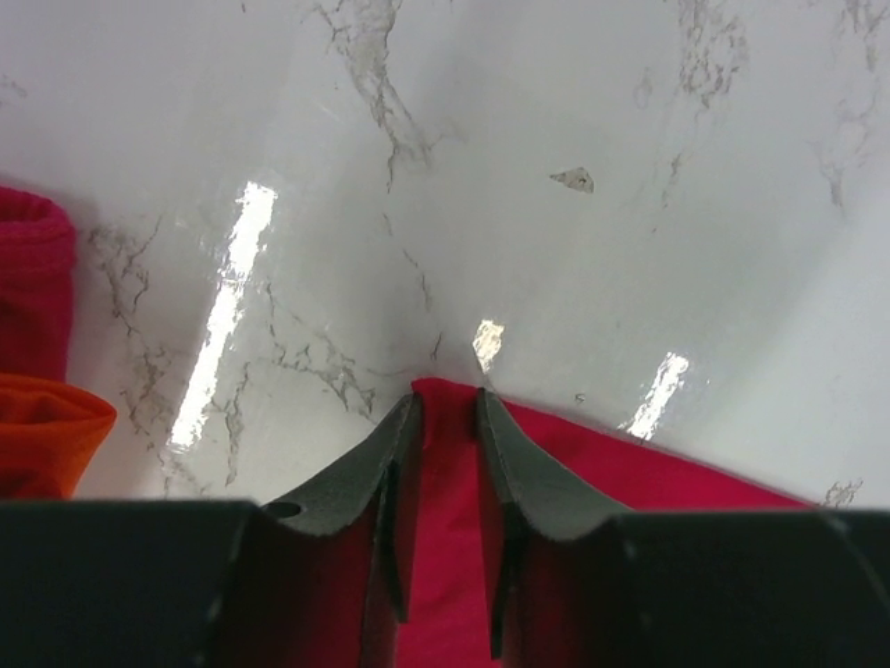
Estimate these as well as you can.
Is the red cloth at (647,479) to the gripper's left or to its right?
Easy: right.
